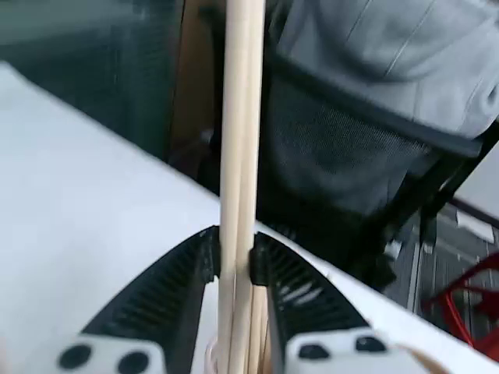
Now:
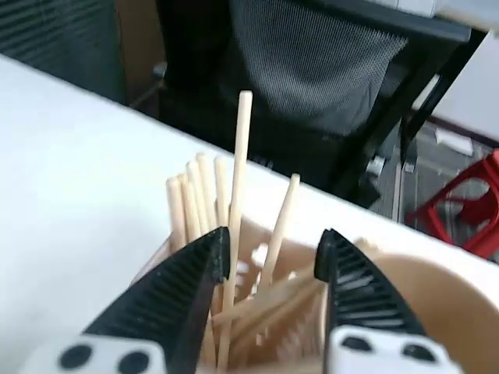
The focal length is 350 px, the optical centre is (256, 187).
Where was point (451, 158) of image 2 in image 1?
[471, 243]
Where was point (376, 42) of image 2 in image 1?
[399, 145]
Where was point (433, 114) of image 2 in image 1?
[455, 196]
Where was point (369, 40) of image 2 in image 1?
[393, 143]
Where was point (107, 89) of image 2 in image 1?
[153, 143]
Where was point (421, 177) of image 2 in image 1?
[440, 260]
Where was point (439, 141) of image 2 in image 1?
[460, 224]
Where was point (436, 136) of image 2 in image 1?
[457, 219]
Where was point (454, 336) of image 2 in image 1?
out of view
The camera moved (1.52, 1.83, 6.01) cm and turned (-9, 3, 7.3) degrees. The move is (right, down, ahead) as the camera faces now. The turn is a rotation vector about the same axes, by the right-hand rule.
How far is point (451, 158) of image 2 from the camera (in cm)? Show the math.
In image 1: (471, 243)
Lens distortion: small
Without the rotation = (471, 243) rotated by (9, -3, -7.3) degrees = (447, 161)
Disparity in x = 447 − 451 = -4 px, too small to triangulate
Depth ≈ 176.8 cm
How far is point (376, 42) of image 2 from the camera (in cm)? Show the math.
In image 1: (399, 145)
Lens distortion: small
Without the rotation = (399, 145) rotated by (9, -3, -7.3) degrees = (373, 72)
Disparity in y = 72 − 42 = 30 px
Pixels from centre = 72 − 187 = -115 px
Depth = (focal length × move down − pixels from centre × move ahead) ÷ disparity = (350 × 1.83 − (-115) × 6.01) ÷ 30 = (640.5 − (-691.15)) ÷ 30 = 1331.65 ÷ 30 = 44.4 cm
